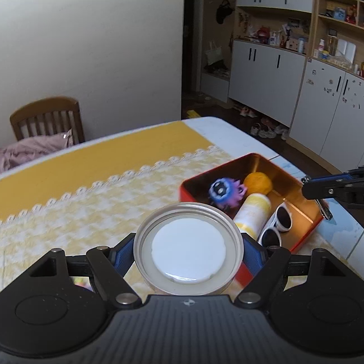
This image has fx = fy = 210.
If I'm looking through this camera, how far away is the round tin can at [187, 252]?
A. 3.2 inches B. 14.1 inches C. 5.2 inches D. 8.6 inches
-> C
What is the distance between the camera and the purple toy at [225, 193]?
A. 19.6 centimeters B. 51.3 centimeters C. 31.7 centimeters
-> C
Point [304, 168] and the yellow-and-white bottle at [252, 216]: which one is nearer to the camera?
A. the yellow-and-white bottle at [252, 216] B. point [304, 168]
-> A
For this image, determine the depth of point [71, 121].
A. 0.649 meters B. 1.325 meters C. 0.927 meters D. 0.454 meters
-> C
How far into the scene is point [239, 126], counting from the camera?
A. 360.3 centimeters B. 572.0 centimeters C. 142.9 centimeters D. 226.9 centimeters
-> D
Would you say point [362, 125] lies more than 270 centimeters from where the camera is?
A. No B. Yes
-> A
